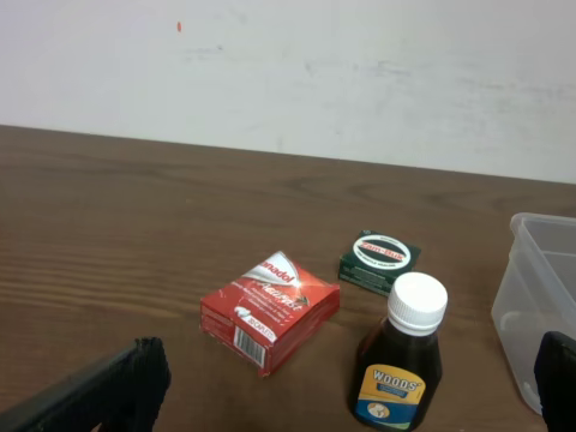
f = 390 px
(1) Robot self-check: advance 0.21 m in gripper direction; still short of the dark bottle seen at column 396, row 373? True or false?
Solution: false
(2) fingertips to the white cap seen at column 418, row 298, forward component along the tool axis only? (Unit: m)
Solution: approximately 0.094 m
(3) How much distance separates the camera from the red box seen at column 263, row 313? (Unit: m)
Solution: approximately 0.281 m
(4) What's the spacing between the jaw tips and the dark green Zam-Buk ointment box seen at column 381, row 258? (Unit: m)
Solution: approximately 0.277 m
(5) Relative to my fingertips, how far to the side is the red box seen at column 263, row 313? (Unit: m)
Solution: left by 0.057 m
